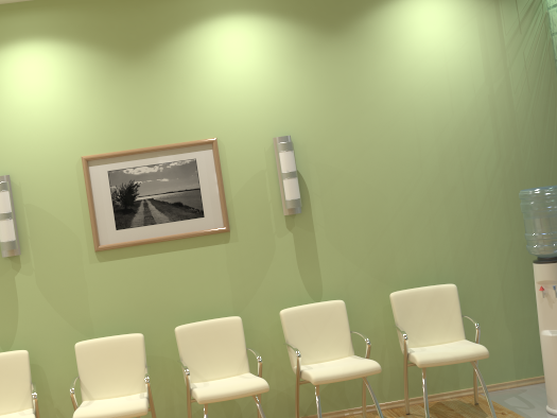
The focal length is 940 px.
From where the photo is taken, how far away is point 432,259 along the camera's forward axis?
7.20 meters

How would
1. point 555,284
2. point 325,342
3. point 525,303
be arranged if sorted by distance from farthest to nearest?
point 525,303 → point 325,342 → point 555,284

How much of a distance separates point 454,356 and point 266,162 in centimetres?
190

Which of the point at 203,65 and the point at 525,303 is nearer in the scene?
the point at 203,65

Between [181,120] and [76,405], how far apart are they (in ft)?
7.07

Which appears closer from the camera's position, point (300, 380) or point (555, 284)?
point (555, 284)

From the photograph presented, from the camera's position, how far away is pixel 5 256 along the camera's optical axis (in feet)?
21.7

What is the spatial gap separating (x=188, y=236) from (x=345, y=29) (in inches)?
76.3

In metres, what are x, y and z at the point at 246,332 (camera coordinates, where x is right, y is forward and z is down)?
(-0.24, 6.96, 0.91)

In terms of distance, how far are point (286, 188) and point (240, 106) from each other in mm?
698

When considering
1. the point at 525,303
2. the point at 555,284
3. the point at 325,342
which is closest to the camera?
the point at 555,284

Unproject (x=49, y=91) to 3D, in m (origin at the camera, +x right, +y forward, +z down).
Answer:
(-1.66, 6.68, -0.85)

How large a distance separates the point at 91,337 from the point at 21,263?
2.42ft

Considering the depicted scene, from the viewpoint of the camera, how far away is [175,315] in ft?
22.5

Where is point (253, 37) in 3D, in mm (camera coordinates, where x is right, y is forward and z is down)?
(-189, 6938, -1268)

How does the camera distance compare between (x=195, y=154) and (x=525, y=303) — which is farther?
(x=525, y=303)

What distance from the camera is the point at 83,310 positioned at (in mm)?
6741

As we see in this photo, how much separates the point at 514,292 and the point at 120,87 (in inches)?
131

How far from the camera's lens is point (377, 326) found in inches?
281

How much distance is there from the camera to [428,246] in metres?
7.20

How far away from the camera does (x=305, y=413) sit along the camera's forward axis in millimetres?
7041

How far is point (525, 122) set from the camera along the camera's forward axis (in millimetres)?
7323

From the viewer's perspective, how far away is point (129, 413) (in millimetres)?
6023
